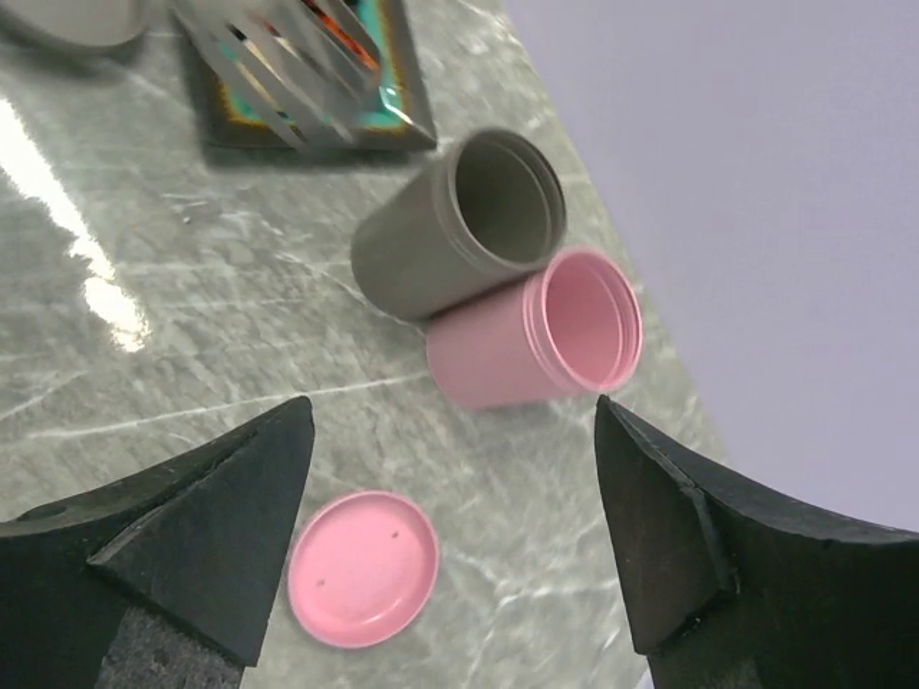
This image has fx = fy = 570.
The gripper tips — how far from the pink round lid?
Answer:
0.329 metres
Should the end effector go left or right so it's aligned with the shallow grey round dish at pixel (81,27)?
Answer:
Left
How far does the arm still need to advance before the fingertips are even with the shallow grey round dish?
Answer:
0.337 metres
